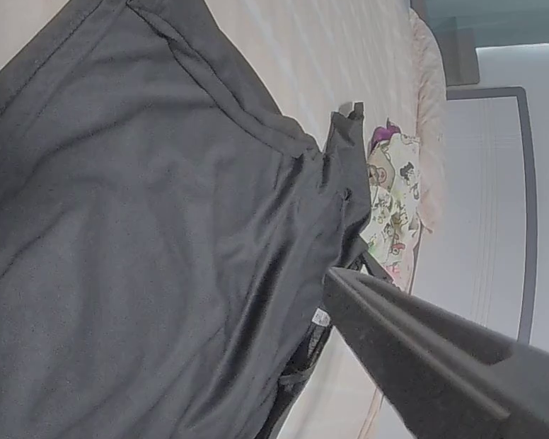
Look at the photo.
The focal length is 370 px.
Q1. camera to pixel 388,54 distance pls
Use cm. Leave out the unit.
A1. 92.0

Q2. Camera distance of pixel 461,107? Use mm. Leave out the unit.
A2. 1598

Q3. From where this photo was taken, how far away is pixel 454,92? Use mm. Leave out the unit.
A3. 1642

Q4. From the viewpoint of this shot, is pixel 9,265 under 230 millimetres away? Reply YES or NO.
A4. YES

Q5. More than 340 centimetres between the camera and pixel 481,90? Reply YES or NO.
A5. NO

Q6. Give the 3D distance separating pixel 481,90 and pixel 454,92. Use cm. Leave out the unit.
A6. 12.4

